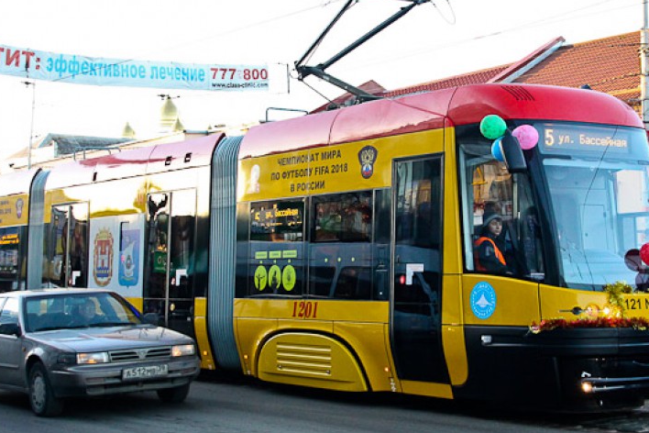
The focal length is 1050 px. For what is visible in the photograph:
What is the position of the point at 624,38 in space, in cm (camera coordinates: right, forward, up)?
(1126, 3932, 669)

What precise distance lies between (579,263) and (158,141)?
43.9m

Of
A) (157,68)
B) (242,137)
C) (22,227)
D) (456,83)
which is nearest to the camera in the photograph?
(242,137)

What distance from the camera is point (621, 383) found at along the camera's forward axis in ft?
33.5

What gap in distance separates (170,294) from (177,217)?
1.17 meters

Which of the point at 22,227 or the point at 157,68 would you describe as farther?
the point at 157,68

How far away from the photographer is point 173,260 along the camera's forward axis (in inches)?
628

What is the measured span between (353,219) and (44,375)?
3964 millimetres

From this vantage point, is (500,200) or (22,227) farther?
(22,227)

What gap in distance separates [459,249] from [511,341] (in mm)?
1106

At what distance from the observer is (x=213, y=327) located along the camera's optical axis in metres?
14.9

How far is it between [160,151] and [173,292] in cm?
237

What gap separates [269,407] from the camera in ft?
41.8

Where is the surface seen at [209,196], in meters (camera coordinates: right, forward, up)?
(-1.68, 15.37, 0.29)

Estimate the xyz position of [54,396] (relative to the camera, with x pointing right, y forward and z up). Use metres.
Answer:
(-3.02, 11.78, -2.01)

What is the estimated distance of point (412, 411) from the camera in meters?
12.1

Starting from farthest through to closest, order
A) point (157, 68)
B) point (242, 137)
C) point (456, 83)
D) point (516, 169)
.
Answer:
point (456, 83), point (157, 68), point (242, 137), point (516, 169)

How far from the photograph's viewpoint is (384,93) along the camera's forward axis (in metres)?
47.6

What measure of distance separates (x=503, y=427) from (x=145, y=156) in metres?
8.48

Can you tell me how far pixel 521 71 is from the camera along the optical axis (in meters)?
40.9

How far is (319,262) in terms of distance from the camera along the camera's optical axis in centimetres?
1292

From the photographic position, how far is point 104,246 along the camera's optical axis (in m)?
17.9

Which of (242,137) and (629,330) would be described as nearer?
(629,330)
